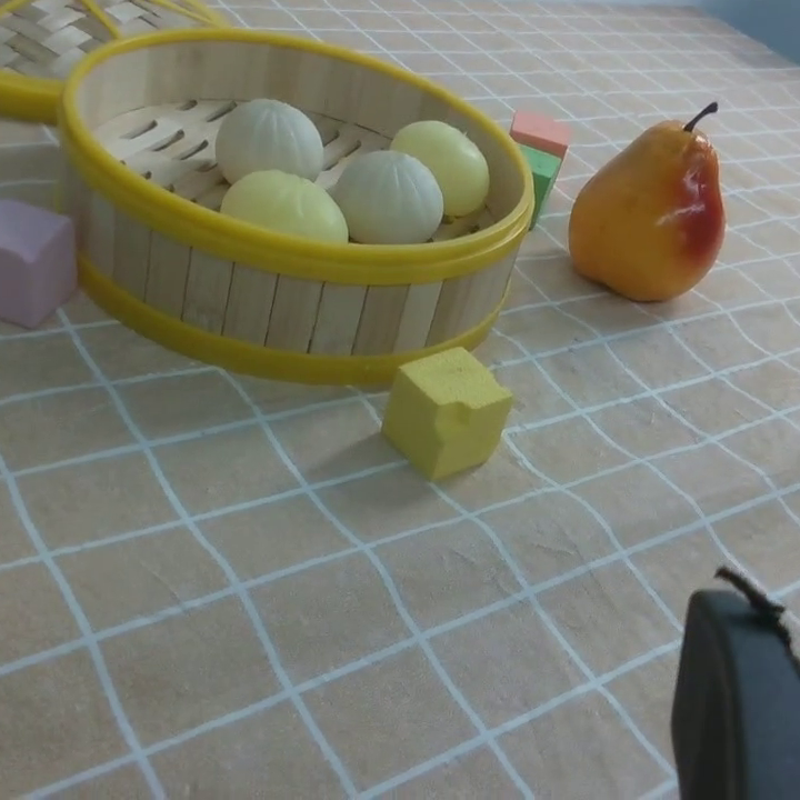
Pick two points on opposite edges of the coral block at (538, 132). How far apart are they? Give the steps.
Real size ≈ 3.7 cm
Edges: (513, 123), (568, 143)
Apparent size = √((568 − 513)² + (143 − 123)²) = 59 px
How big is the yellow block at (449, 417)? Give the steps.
Real size ≈ 5.3 cm
Edges: (401, 366), (488, 457)
Apparent size = √((488 − 401)² + (457 − 366)²) = 126 px
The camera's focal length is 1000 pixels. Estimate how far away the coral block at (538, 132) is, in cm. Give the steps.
Distance = focal length × real size ÷ apparent size = 1000 × 3.7 ÷ 59 = 62.7 cm
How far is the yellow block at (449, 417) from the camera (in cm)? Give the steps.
Distance = focal length × real size ÷ apparent size = 1000 × 5.3 ÷ 126 = 42.1 cm
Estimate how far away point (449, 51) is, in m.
0.84
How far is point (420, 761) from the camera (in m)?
0.30
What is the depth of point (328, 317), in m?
0.41
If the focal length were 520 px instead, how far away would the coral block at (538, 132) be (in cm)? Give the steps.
Distance = focal length × real size ÷ apparent size = 520 × 3.7 ÷ 59 = 32.6 cm
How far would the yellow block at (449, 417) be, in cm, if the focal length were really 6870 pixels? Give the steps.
Distance = focal length × real size ÷ apparent size = 6870 × 5.3 ÷ 126 = 289.0 cm
